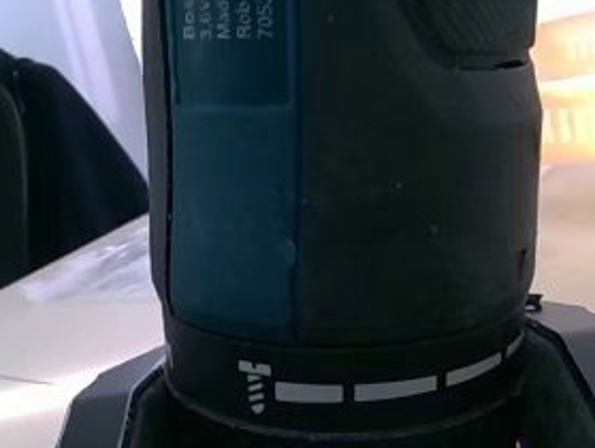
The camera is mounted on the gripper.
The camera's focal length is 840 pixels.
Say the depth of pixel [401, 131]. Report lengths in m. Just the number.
0.071
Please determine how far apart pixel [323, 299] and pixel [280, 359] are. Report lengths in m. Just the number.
0.007
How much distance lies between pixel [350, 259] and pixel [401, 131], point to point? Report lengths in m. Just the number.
0.012
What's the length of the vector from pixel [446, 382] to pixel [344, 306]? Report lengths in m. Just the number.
0.013
